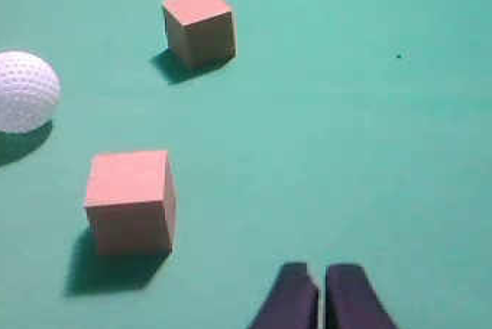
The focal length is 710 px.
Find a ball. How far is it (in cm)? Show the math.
Pixel: (16, 90)
Opposite edges: (15, 51), (15, 134)
Apparent size = 134 - 51 = 83 px
Physical size: about 3.9 cm
Depth = focal length * physical size / apparent size = 710 * 3.9 / 83 = 33.4 cm
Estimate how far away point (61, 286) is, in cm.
27.8
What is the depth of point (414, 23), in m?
0.439
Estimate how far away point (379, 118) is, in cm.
36.4
